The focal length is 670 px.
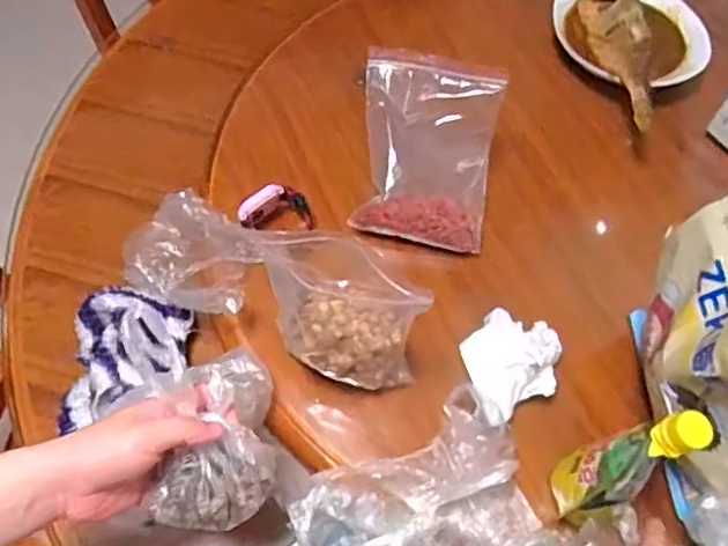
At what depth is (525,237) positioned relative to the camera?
739 mm

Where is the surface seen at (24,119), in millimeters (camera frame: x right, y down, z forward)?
(-613, -277, 1214)

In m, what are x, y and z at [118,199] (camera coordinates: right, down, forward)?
(-0.283, -0.084, 0.774)

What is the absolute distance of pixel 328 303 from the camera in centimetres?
57.4

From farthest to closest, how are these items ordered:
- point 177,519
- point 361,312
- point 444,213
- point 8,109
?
point 8,109, point 444,213, point 361,312, point 177,519

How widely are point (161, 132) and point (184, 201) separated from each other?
20.9cm

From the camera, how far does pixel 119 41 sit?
90.7 cm

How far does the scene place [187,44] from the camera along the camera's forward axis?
2.885 ft

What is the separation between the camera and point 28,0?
42.07 inches

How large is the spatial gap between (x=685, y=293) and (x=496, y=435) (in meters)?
0.186

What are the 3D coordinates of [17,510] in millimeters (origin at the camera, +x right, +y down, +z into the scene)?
(-204, 140, 397)

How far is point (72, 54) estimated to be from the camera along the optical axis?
112.1cm

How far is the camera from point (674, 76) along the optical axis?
775 millimetres

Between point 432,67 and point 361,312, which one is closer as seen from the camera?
point 361,312

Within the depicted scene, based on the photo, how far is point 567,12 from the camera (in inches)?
33.23

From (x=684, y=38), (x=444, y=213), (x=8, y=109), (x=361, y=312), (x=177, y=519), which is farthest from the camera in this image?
(x=8, y=109)

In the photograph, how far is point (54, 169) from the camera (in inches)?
31.39

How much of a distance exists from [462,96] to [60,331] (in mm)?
472

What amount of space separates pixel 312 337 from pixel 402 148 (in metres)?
0.232

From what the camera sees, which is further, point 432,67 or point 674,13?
point 674,13

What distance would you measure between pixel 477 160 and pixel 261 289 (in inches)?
9.92

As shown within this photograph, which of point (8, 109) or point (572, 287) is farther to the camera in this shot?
point (8, 109)

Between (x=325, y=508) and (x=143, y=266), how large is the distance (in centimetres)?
27.9
